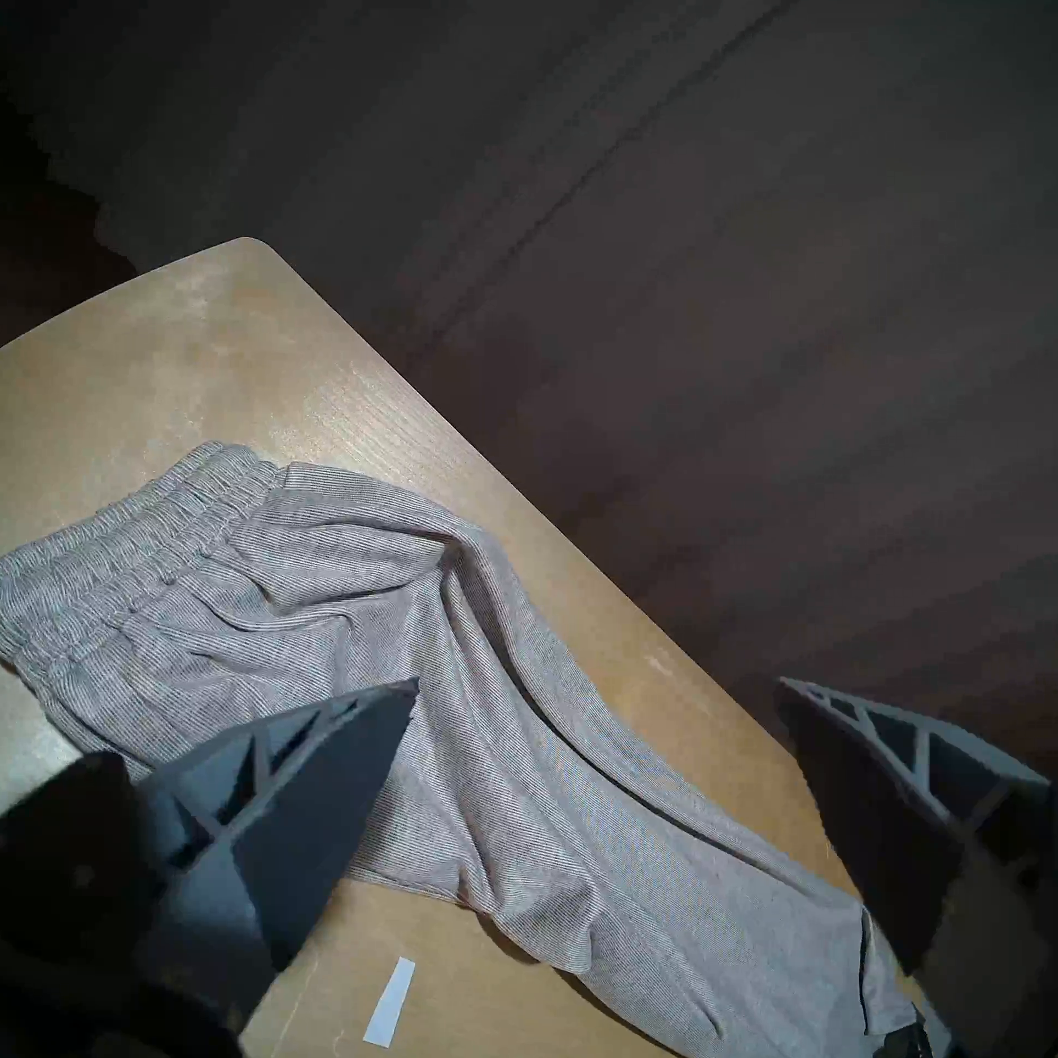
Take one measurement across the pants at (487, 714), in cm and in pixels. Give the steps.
Real span ≈ 17.3 cm
Edges: (400, 888), (538, 615)
Span in pixels = sqrt((538 - 400)^2 + (888 - 615)^2) = 306 px
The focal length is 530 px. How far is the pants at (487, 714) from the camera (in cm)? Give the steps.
Distance from the camera = focal length * real span / span in pixels = 530 * 17.3 / 306 = 30.0 cm
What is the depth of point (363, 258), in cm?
85.8
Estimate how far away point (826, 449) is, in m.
0.910
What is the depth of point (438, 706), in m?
0.297
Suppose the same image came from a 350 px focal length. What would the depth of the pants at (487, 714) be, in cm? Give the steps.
Distance from the camera = focal length * real span / span in pixels = 350 * 17.3 / 306 = 19.8 cm
